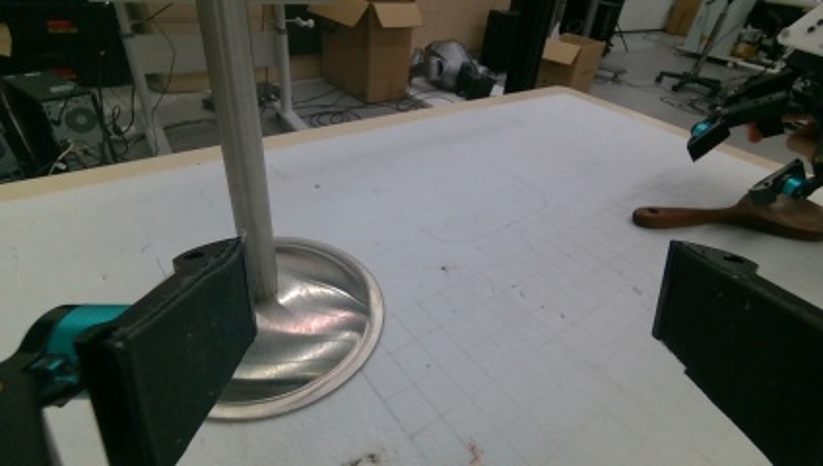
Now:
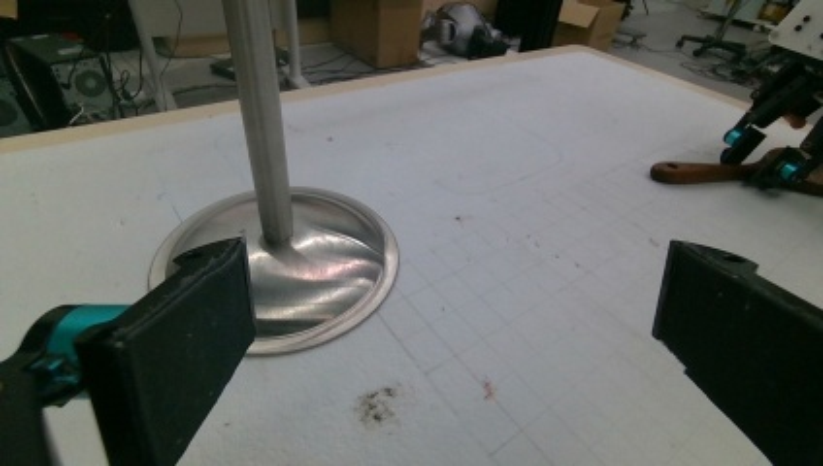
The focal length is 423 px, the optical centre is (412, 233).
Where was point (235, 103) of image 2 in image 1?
[224, 150]
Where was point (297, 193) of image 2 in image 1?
[282, 244]
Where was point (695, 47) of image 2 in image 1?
[673, 82]
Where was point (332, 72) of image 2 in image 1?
[323, 107]
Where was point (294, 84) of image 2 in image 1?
[284, 119]
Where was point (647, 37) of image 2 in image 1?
[627, 73]
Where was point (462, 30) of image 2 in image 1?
[450, 66]
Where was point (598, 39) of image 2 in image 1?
[581, 75]
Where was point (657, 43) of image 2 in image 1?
[637, 78]
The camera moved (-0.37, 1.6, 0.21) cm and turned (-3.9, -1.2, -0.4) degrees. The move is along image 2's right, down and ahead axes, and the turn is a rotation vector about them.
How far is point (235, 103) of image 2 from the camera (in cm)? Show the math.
Same point in image 1: (224, 150)
Lens distortion: small
Without the rotation = (224, 150) rotated by (3.9, 1.2, 0.4) degrees = (232, 119)
Parallax in y = 119 − 103 = 16 px
Pixels from centre = 119 − 233 = -114 px
Depth = (focal length × move down − pixels from centre × move ahead) / parallax = (423 × 1.6 − (-114) × 0.21) / 16 = (676.8 − (-23.94)) / 16 = 700.74 / 16 = 43.8 cm
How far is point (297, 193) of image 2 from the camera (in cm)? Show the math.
Same point in image 1: (282, 244)
Lens distortion: small
Without the rotation = (282, 244) rotated by (3.9, 1.2, 0.4) degrees = (292, 214)
Parallax in y = 214 − 193 = 21 px
Pixels from centre = 214 − 233 = -19 px
Depth = (focal length × move down − pixels from centre × move ahead) / parallax = (423 × 1.6 − (-19) × 0.21) / 21 = (676.8 − (-3.99)) / 21 = 680.79 / 21 = 32.4 cm
